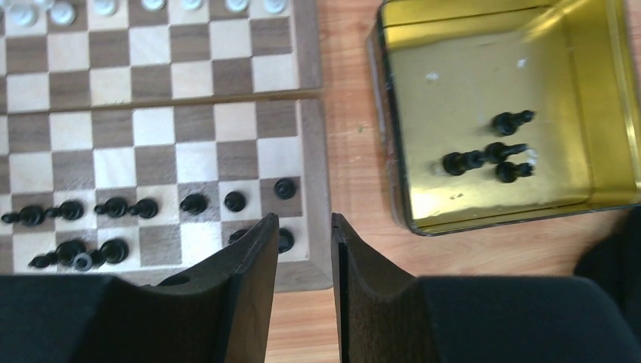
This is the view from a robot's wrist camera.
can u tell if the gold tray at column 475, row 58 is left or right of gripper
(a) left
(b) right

(b) right

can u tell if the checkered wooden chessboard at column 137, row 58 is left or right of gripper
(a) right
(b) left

(b) left

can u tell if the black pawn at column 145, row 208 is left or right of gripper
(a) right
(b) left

(b) left

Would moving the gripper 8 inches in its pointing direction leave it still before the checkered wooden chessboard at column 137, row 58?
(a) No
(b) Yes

(a) No

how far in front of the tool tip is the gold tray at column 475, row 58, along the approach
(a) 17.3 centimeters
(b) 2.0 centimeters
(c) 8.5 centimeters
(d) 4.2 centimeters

(a) 17.3 centimeters

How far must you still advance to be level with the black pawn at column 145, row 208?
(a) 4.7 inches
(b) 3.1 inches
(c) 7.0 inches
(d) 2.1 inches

(d) 2.1 inches

